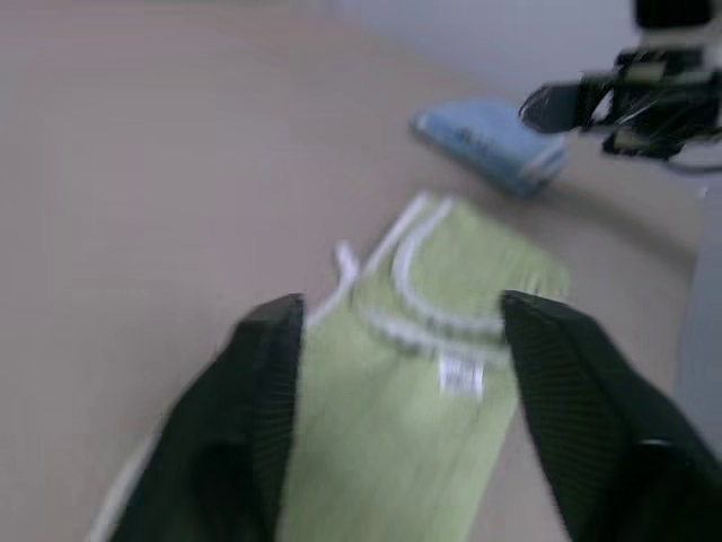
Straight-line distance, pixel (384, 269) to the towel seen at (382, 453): 12.1cm.
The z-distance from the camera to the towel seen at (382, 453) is 19.5cm.
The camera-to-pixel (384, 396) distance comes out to 21.7cm.
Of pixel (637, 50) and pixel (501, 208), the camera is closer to pixel (637, 50).
